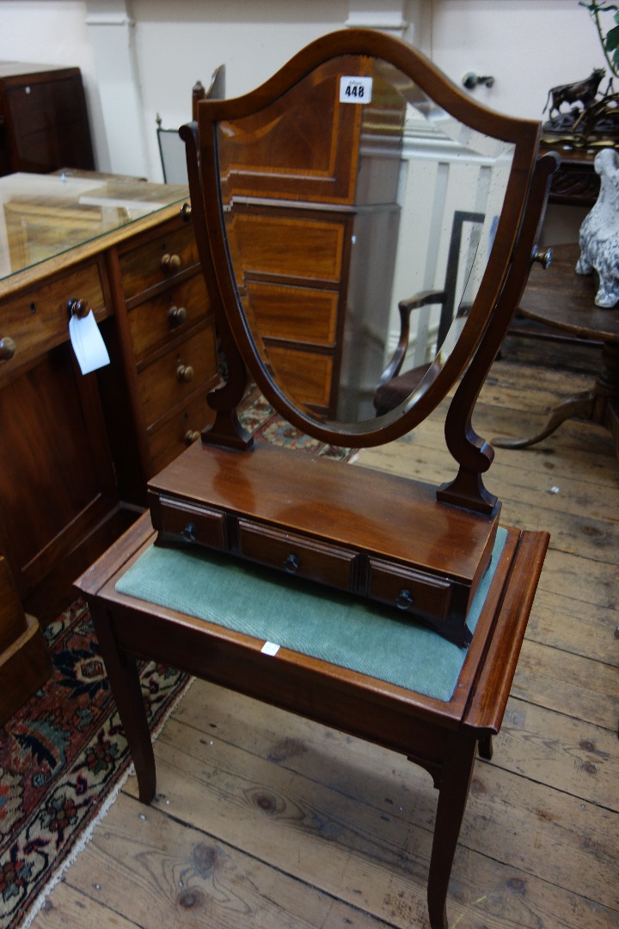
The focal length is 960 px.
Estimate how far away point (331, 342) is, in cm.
123.6
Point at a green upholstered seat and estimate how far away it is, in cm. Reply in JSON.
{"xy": [305, 614], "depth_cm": 119.6}
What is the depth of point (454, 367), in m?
1.14
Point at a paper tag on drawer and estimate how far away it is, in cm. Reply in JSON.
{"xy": [88, 343], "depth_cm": 159.2}
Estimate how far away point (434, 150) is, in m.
1.08
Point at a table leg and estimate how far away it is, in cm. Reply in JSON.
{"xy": [126, 701], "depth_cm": 136.4}
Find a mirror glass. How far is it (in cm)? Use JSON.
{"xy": [355, 230], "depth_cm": 117.4}
